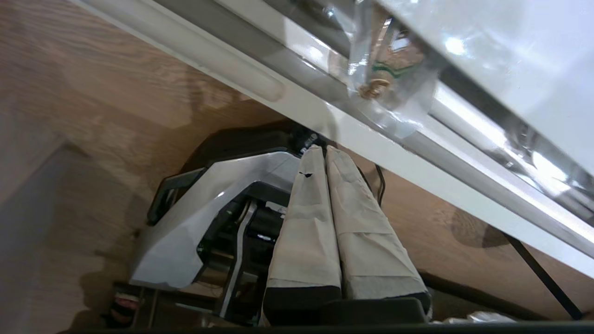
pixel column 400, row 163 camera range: 432 mm.
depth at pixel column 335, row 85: 364 mm.
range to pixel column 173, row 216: 712 mm.
